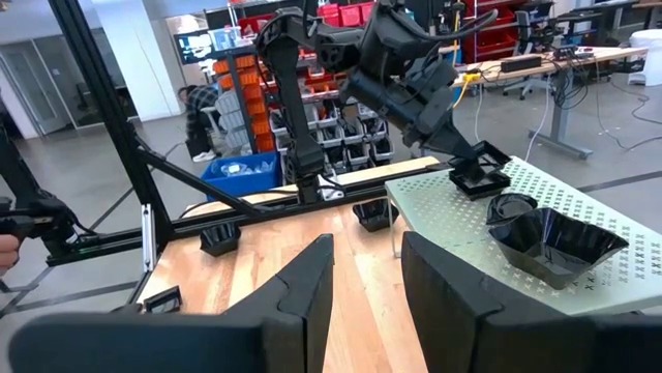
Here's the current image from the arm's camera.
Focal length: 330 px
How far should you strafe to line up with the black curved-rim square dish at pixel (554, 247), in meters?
right: 0.225 m

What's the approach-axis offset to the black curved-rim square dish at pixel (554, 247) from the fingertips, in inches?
8.3 in

